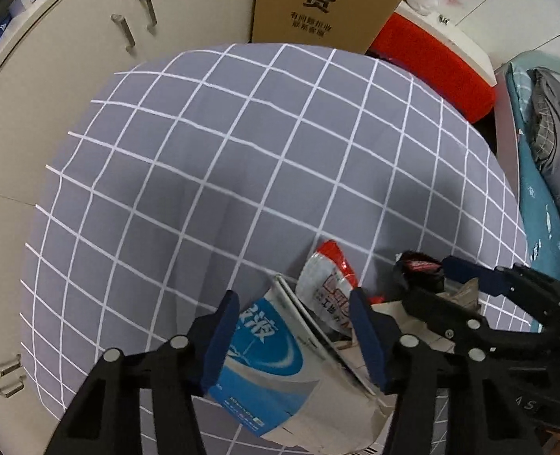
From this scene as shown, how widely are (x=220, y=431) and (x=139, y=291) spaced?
0.12 m

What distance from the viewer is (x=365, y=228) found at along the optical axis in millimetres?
153

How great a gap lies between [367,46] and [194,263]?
36.92 inches

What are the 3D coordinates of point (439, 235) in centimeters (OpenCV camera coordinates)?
(12.7, 0.6, 16.2)

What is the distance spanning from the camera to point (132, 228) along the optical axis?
0.438 feet

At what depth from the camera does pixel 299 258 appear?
0.478 ft

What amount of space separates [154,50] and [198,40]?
0.20m

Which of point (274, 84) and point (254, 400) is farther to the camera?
point (274, 84)

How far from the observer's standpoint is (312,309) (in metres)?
0.14

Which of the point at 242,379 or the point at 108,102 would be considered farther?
the point at 108,102

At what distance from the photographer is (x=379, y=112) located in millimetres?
165

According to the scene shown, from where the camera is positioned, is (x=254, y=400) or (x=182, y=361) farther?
(x=254, y=400)

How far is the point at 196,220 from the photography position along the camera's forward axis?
140 mm

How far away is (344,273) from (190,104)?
152 mm

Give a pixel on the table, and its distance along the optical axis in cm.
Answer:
[252, 135], 14.9 cm

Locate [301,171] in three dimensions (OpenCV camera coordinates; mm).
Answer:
(13, -35, 151)

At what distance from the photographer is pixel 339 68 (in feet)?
0.54

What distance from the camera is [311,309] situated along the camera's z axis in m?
0.14
